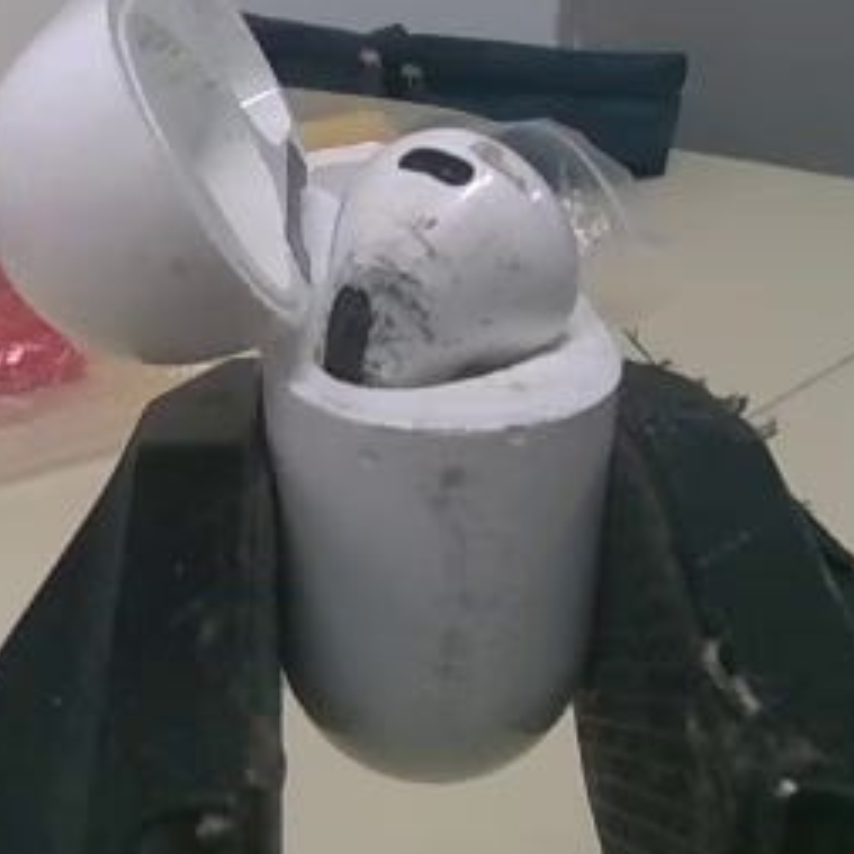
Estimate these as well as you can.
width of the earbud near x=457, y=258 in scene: 0.6 inches
